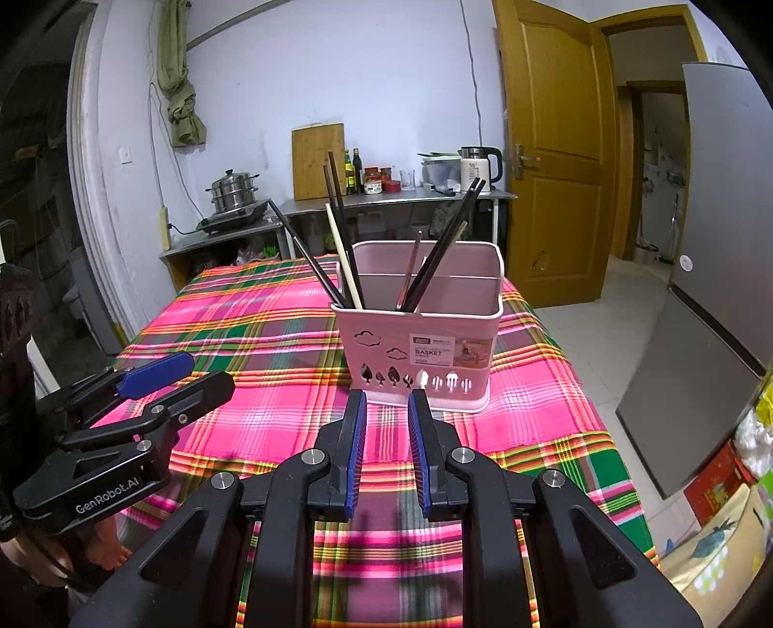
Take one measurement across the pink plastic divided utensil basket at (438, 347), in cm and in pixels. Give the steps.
True span: about 13.6 cm
Edge pixels: (338, 325), (498, 327)
Span in the image = sqrt((498 - 338)^2 + (327 - 325)^2) = 160 px
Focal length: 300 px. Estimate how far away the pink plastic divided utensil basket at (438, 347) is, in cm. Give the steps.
Distance from the camera = focal length * true span / span in the image = 300 * 13.6 / 160 = 25.5 cm
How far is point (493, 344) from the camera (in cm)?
23.7
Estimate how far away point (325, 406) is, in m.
0.30
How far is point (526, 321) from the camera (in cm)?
37.5
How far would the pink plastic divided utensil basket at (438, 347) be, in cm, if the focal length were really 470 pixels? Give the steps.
Distance from the camera = focal length * true span / span in the image = 470 * 13.6 / 160 = 40.0 cm
